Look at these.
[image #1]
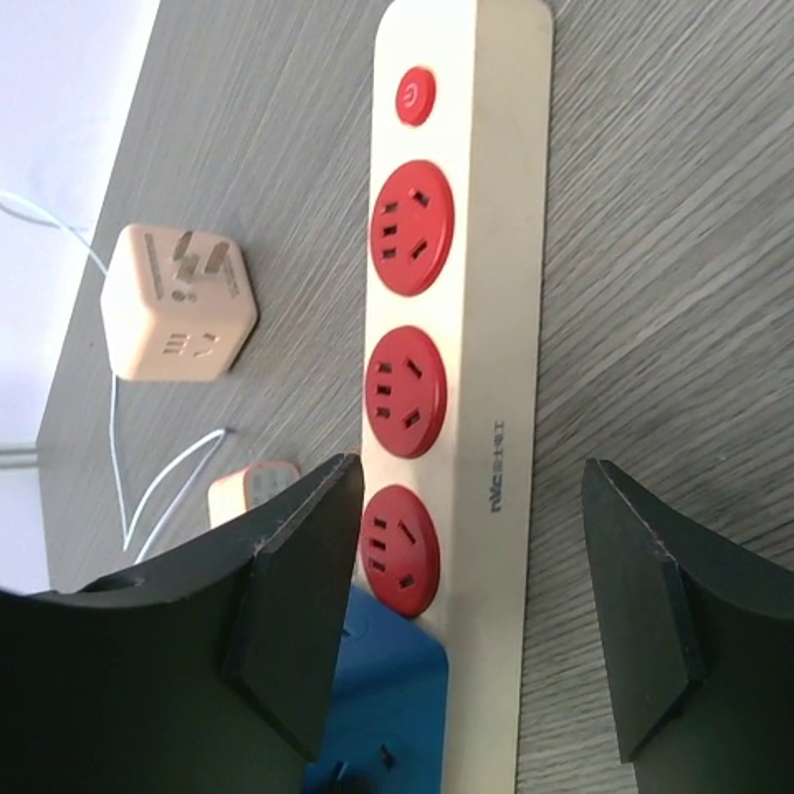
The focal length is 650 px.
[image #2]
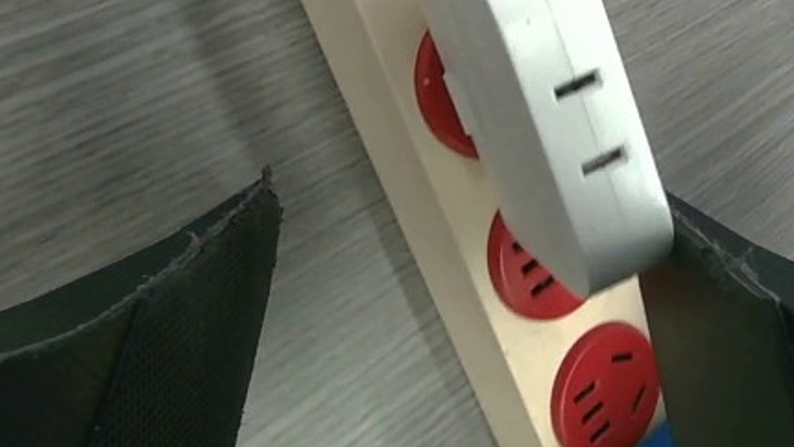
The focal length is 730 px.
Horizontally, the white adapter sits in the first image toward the left.
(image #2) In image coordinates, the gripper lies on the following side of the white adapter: left.
